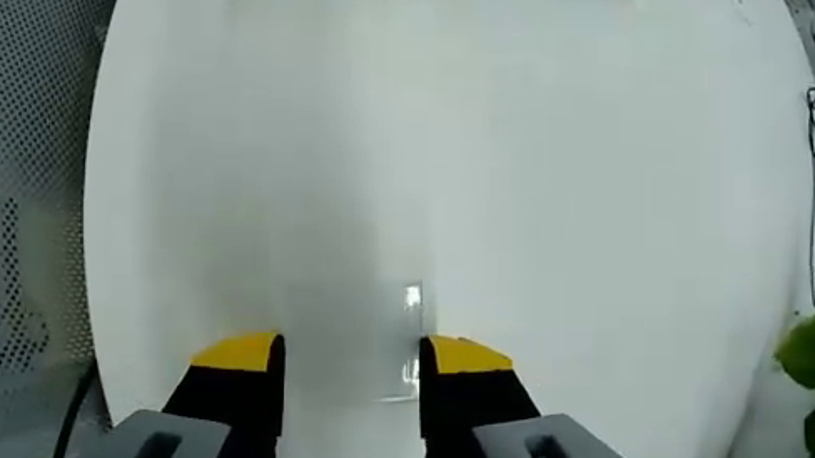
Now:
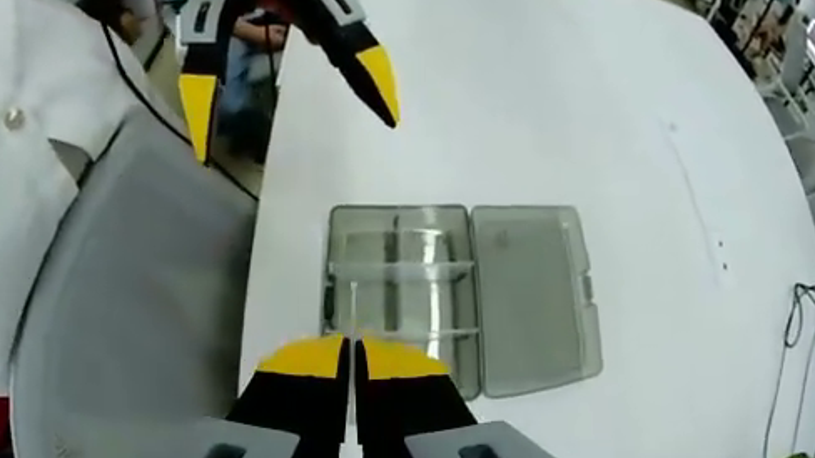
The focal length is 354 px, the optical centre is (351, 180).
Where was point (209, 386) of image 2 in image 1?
[80, 0]
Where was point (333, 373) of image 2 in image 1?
on the gripper
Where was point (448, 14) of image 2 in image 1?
out of view
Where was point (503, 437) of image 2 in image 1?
on the gripper
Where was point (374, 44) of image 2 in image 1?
out of view
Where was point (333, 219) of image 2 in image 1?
out of view
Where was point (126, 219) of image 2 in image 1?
out of view
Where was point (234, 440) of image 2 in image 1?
on the gripper
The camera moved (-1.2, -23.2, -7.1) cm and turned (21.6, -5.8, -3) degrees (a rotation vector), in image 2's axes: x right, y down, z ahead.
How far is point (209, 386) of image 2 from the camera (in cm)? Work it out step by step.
Match in image 1: (80, 0)
Lens distortion: too large to triangulate
Depth by eye ≈ 25.5 cm
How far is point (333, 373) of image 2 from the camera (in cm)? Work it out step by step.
Match in image 1: it moves with the camera, so can't triangulate
Depth by eye ≈ 8.4 cm
